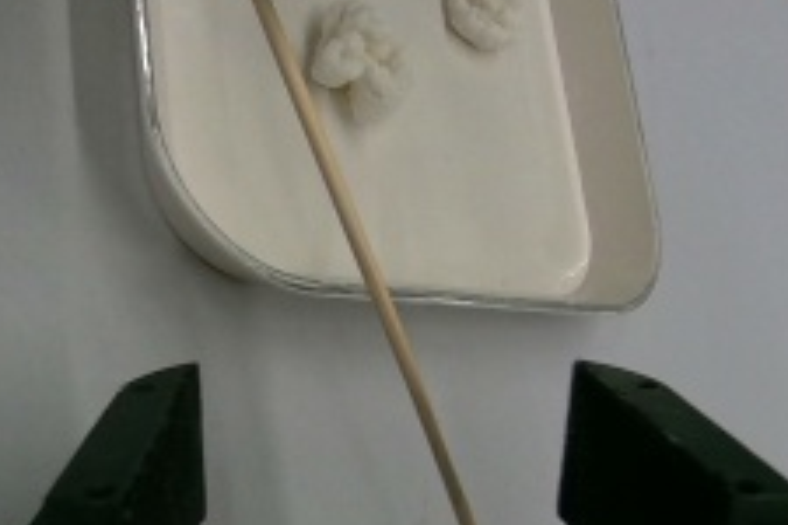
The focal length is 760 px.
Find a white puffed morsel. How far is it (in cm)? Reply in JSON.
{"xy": [362, 64], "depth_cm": 15.9}
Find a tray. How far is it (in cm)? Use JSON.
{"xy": [499, 169], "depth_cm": 20.0}
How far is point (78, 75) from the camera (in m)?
0.14
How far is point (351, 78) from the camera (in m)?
0.16
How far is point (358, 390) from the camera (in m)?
0.16
